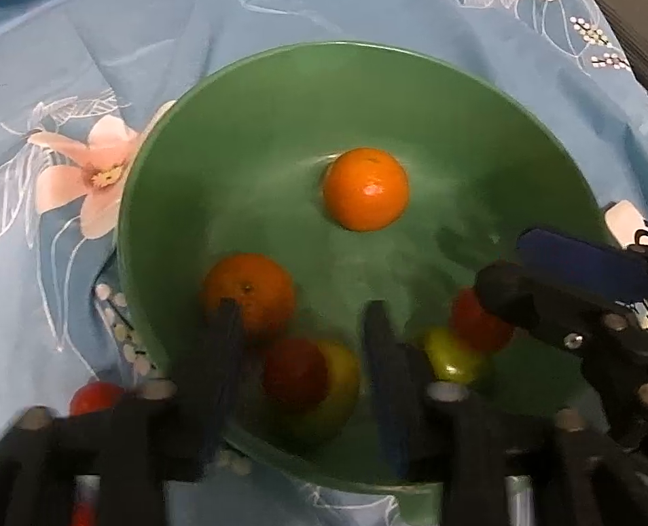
> Out of the green bowl near (341, 49) and the red fruit near (96, 399), which is closer in?
red fruit
> i need the depth for the spot at pixel (517, 124)
I need it in mm. A rough figure will do. Just the number.
192
> How much distance lies between the spot at pixel (164, 22) and the green bowl near (341, 49), point to point? I need it in mm. A rough figure will do. Just the number.
201
